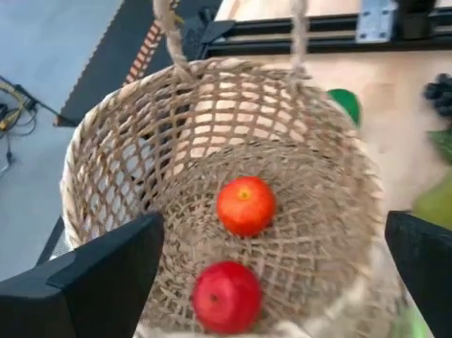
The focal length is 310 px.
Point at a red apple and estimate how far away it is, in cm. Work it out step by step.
Location: (227, 294)
Endpoints: (191, 297), (261, 297)
Span in pixels = 261 - 191 = 70 px
Physical span ≈ 7.8 cm
Distance from the camera = focal length * physical span / span in pixels = 310 * 7.8 / 70 = 34.5 cm
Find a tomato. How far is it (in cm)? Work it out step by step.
Location: (246, 203)
Endpoints: (228, 183), (264, 229)
Span in pixels = sqrt((264 - 228)^2 + (229 - 183)^2) = 58 px
Physical span ≈ 7.3 cm
Distance from the camera = focal length * physical span / span in pixels = 310 * 7.3 / 58 = 39.0 cm
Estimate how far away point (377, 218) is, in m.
0.22
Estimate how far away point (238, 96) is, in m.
0.38
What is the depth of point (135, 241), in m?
0.09
